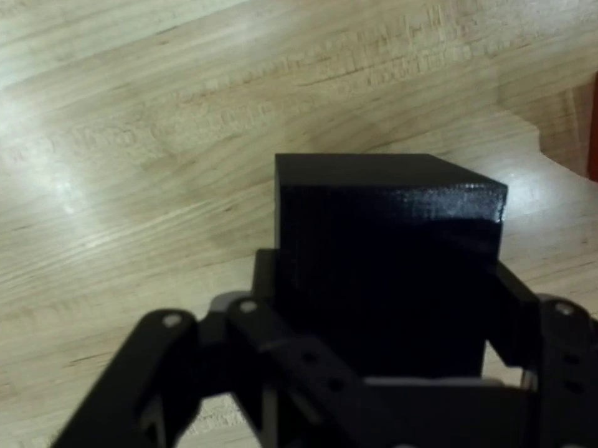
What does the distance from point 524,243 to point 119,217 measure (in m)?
0.204

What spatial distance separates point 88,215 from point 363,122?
0.473 ft

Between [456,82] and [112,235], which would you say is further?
[112,235]

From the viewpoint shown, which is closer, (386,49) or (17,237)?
(386,49)

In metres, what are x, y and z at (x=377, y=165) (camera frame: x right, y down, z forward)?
(0.028, -0.021, 0.166)

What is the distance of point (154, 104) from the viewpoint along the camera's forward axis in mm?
213

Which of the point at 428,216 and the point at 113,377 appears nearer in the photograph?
the point at 113,377

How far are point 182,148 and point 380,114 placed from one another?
0.096m

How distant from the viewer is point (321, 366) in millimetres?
90

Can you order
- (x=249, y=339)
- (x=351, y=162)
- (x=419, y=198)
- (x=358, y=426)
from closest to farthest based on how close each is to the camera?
(x=358, y=426)
(x=249, y=339)
(x=419, y=198)
(x=351, y=162)

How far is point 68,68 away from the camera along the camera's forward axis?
208 millimetres

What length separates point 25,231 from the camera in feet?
0.762

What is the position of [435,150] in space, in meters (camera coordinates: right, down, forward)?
(0.065, -0.035, 0.219)

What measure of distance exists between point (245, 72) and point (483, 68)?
108mm

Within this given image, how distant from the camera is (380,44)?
0.205m

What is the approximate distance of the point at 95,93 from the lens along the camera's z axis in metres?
0.212

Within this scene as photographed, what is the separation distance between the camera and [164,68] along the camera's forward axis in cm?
20.8

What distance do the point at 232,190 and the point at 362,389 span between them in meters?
0.155

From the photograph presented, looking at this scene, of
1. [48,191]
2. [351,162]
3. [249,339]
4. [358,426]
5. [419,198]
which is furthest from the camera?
[48,191]

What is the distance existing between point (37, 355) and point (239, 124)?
17.4cm

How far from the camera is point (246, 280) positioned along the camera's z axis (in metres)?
0.239

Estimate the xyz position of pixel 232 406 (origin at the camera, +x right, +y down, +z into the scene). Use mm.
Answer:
(-38, 105, 261)

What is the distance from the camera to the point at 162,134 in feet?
0.712
